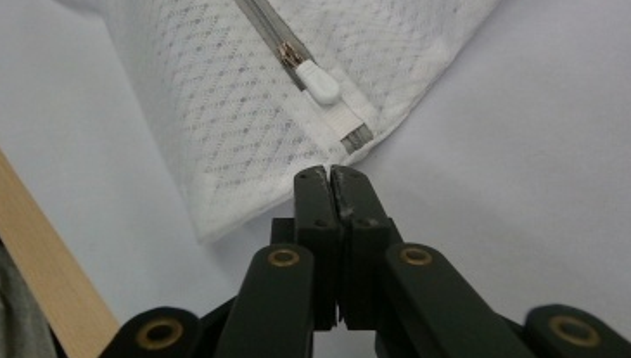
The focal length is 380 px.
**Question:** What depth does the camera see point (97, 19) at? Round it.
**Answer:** 23 cm

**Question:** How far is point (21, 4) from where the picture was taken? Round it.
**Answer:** 26 cm

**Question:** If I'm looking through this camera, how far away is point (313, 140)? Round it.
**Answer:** 15 cm

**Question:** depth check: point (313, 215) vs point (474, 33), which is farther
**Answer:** point (474, 33)

